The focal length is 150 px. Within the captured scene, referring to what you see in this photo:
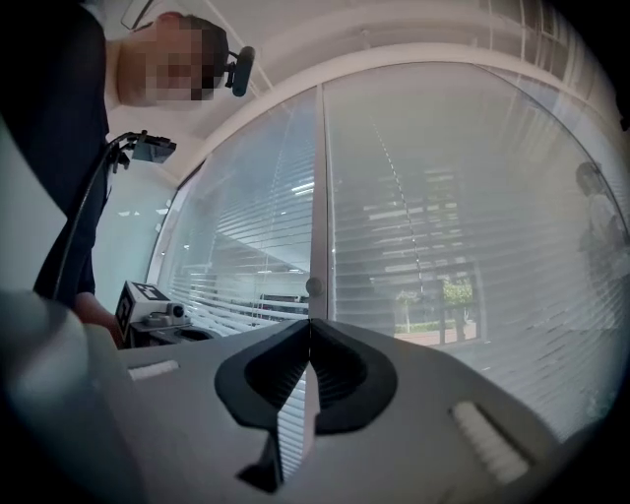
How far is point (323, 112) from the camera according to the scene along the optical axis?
0.552 m

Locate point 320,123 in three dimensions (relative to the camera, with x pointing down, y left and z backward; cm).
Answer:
(-51.8, -3.1, -51.8)

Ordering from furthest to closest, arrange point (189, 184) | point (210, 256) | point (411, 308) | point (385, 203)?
point (189, 184), point (210, 256), point (385, 203), point (411, 308)

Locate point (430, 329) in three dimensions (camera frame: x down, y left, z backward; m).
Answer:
(0.129, -0.184, -0.179)

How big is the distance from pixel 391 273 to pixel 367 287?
49mm

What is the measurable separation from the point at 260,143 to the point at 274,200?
20.87 inches

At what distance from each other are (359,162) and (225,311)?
1.863 ft

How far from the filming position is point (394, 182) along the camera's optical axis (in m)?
0.300

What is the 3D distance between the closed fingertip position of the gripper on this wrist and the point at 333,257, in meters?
0.186

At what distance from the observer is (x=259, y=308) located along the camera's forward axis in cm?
33.7

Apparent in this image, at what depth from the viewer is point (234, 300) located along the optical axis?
1.252ft

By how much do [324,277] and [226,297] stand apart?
12.83 inches

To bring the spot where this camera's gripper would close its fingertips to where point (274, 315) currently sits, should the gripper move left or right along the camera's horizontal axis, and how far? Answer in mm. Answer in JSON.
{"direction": "left", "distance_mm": 81}

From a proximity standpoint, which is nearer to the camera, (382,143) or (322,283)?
(322,283)

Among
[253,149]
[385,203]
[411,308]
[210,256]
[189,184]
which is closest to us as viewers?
[411,308]

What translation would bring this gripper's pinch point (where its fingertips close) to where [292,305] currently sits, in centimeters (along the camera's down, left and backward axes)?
(7.2, 3.6, -19.6)

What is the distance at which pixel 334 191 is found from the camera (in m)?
0.353

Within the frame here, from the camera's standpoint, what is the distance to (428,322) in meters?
0.184

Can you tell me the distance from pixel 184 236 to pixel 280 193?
698 millimetres

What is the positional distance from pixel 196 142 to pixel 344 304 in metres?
2.929

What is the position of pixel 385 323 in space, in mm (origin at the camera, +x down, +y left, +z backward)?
(124, -118, -212)

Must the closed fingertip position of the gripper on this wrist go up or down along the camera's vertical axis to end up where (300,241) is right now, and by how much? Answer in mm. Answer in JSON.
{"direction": "up", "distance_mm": 66}

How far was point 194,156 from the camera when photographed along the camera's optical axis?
1661 mm

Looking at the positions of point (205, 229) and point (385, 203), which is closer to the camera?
point (385, 203)

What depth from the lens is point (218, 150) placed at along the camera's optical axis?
1052mm

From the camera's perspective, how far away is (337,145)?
1.385 ft

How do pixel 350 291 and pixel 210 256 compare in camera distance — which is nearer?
pixel 350 291
